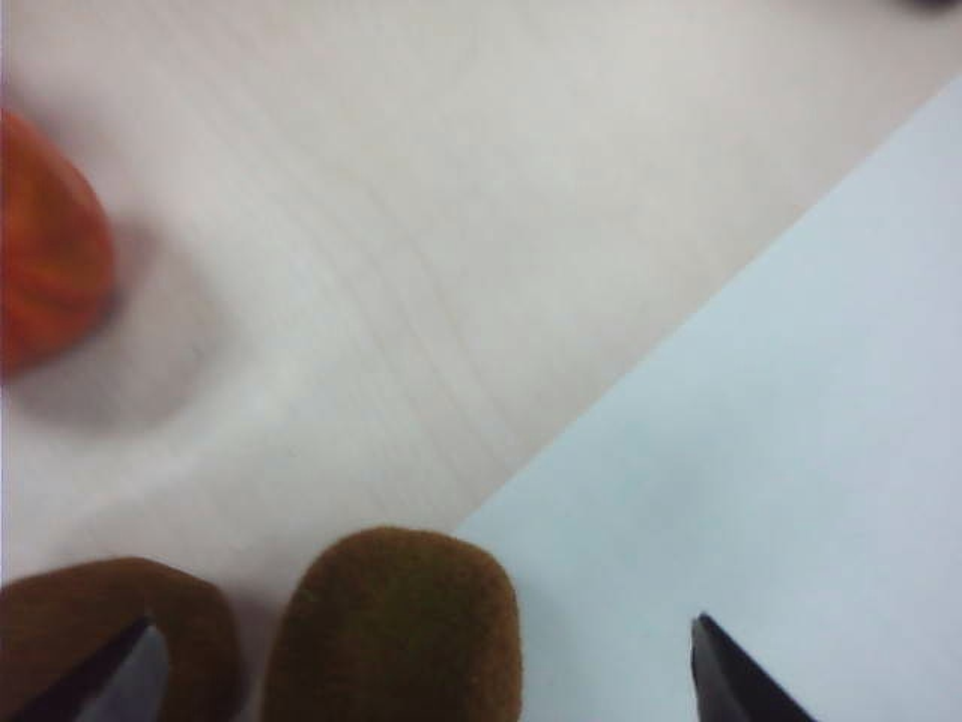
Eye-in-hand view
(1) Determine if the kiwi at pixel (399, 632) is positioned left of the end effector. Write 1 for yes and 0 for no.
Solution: 1
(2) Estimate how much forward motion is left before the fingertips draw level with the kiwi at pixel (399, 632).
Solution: 3.0 cm
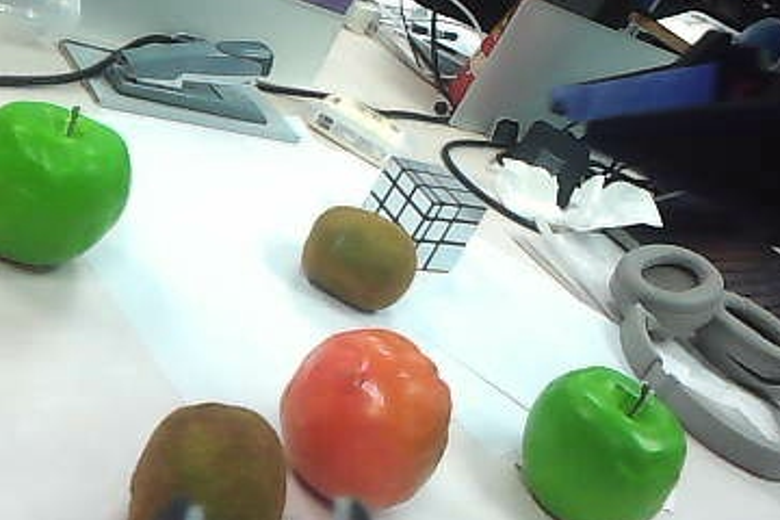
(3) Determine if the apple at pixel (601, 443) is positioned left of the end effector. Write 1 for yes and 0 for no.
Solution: 0
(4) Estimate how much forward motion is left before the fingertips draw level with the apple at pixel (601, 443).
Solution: 29.1 cm
